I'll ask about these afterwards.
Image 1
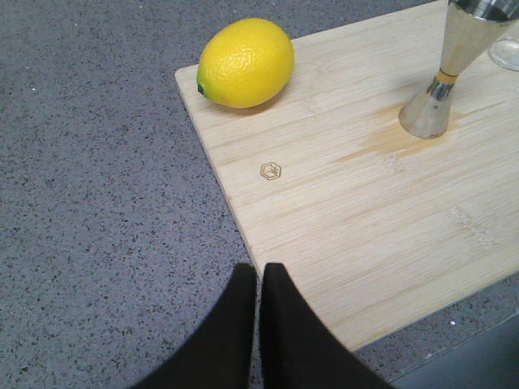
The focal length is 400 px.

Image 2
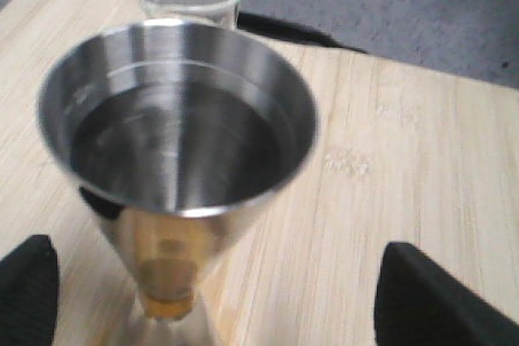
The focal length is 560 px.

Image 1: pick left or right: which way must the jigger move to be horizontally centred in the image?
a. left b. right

a

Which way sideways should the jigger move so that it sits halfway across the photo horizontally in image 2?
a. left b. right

b

